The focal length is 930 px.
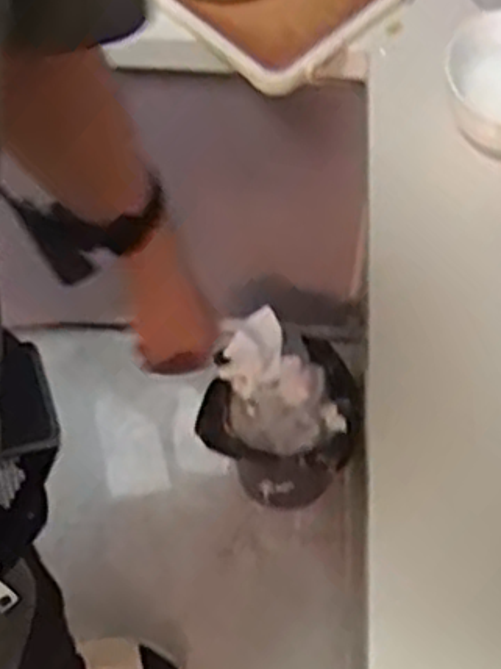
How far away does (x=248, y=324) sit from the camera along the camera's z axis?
1.418 meters

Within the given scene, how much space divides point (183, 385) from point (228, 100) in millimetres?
688

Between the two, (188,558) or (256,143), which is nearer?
(256,143)

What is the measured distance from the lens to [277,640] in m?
1.497

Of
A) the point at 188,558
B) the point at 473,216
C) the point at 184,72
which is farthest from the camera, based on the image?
the point at 188,558

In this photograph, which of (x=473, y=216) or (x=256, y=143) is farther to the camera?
(x=256, y=143)

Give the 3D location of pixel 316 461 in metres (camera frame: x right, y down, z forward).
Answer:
(0.096, 0.187, 1.350)

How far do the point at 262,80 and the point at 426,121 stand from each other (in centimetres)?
18.4

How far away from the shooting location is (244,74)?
1063mm

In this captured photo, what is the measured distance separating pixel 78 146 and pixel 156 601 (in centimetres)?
111.7

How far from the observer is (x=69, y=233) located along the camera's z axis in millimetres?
710

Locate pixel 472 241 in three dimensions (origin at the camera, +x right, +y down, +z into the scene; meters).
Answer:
(0.234, -0.096, 0.989)

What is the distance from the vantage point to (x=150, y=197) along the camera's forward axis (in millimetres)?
698

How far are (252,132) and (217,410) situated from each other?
0.439m

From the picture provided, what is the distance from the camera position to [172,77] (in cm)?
111.5

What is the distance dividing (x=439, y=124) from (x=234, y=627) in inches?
35.72

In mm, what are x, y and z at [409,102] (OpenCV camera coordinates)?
(175, -250, 1051)

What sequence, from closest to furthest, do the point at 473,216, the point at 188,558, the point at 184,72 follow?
the point at 473,216 < the point at 184,72 < the point at 188,558

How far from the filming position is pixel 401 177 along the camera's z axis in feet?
3.376

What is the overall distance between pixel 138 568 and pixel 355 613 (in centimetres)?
39.9

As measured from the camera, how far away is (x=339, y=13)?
108.3 cm

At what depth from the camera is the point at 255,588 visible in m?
1.560
